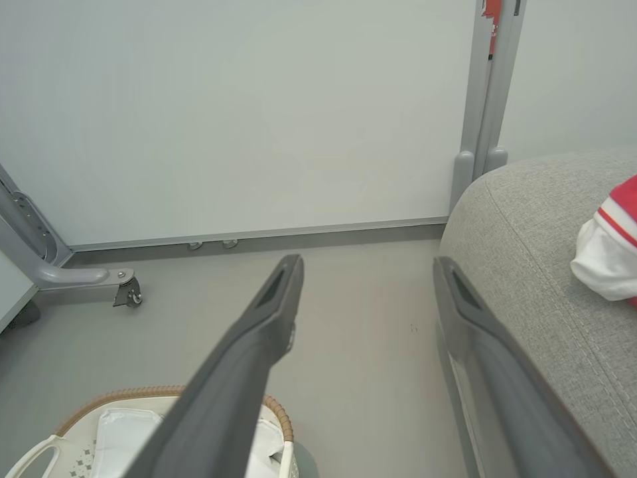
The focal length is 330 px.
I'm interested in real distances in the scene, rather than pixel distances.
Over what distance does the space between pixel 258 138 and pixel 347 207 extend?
236mm

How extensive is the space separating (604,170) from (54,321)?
1043 millimetres

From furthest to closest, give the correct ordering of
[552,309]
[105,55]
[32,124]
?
[32,124], [105,55], [552,309]

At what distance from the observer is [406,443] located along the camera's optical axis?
457 millimetres

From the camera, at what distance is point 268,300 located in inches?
3.54

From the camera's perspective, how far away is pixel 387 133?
62.1 centimetres

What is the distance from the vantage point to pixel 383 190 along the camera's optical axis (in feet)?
2.30

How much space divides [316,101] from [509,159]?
1.353 feet

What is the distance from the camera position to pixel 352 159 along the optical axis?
0.66 meters

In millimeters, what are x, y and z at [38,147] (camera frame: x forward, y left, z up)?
(694, 558, 184)

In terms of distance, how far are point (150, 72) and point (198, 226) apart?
333 millimetres

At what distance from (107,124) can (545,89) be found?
825 millimetres

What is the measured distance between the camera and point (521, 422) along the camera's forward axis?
0.06m

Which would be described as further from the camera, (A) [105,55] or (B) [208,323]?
(B) [208,323]

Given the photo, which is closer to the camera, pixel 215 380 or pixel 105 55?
pixel 215 380

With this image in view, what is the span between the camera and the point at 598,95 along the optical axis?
0.54 metres

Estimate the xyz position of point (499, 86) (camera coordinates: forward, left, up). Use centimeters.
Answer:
(55.5, -32.9, 27.9)

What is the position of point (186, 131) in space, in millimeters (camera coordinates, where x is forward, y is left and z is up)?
(651, 251, 207)

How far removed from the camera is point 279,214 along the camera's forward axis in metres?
0.76

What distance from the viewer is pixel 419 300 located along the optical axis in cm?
65.1

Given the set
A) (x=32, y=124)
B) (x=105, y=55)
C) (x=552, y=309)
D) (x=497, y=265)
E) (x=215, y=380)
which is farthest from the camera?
(x=32, y=124)

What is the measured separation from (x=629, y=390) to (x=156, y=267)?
3.027 ft

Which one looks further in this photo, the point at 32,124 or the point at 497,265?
the point at 32,124
